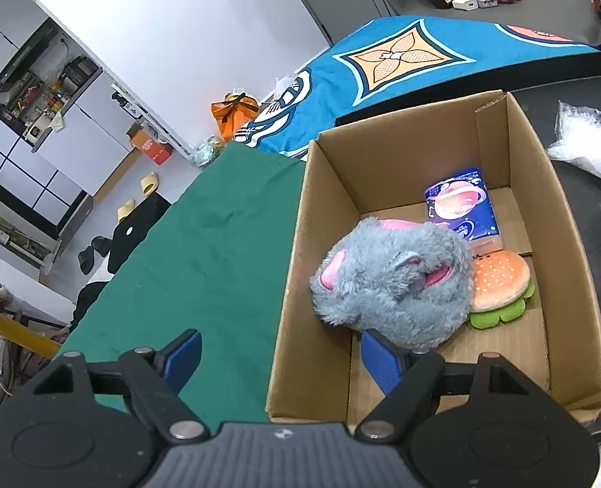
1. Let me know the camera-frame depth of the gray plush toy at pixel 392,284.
159 mm
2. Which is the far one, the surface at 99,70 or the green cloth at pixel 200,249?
the surface at 99,70
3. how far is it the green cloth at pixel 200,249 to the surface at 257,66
1213 mm
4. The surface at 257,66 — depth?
1311 mm
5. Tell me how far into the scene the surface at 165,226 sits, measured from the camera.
491 mm
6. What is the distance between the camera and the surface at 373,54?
450 mm
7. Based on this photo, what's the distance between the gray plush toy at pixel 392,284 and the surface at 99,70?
2542 mm
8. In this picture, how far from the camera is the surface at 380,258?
159 mm
